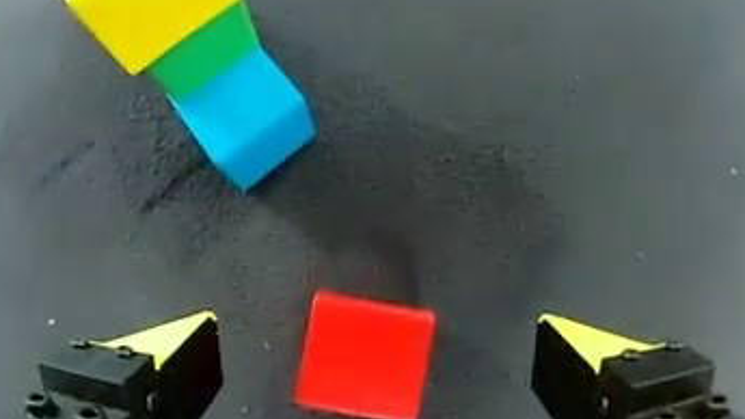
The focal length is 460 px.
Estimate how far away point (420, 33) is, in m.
0.17
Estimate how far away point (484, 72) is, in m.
0.16
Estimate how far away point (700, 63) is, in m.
0.17
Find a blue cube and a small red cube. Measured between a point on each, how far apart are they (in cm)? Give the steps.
Blue cube: at (251, 117), depth: about 12.1 cm
Small red cube: at (366, 359), depth: about 10.3 cm
Offset across the image: about 6.8 cm
Depth offset = 12.1 - 10.3 = 1.8 cm
Straight-line distance = sqrt(offset across the image^2 + depth offset^2) = sqrt(6.8^2 + 1.8^2) = 7.0 cm
